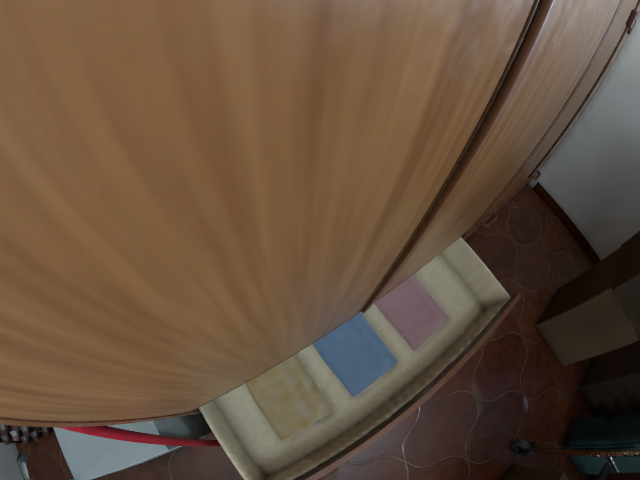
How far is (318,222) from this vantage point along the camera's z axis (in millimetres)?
174

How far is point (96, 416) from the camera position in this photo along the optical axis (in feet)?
0.71

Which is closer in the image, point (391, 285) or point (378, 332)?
point (391, 285)

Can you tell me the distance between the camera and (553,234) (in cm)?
128.7

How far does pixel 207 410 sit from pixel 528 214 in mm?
1805

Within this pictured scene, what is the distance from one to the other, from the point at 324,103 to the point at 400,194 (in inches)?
5.44

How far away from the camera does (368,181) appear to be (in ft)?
0.56

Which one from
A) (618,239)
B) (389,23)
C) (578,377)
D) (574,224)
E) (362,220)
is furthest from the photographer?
(574,224)

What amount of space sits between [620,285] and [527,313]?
1.682ft

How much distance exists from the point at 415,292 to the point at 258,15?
97.6 centimetres

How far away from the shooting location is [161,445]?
444 mm

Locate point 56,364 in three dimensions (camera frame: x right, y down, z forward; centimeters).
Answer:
(-16.5, 7.8, 10.8)

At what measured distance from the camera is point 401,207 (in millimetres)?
247

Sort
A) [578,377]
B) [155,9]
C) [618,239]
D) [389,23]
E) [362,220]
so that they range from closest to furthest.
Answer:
[155,9], [389,23], [362,220], [578,377], [618,239]

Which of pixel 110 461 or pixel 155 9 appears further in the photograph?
pixel 110 461

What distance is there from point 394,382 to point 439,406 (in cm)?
26.2

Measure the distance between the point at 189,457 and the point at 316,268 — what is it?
0.96 meters

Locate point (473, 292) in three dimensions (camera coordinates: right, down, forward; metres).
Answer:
(0.586, 0.200, 0.949)

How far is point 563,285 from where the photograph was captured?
3.487 feet

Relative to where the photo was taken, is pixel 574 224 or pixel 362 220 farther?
pixel 574 224

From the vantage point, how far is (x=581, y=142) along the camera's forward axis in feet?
3.35

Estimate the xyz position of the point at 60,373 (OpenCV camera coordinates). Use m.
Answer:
(-0.176, 0.090, 0.116)

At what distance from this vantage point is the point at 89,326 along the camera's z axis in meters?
0.11
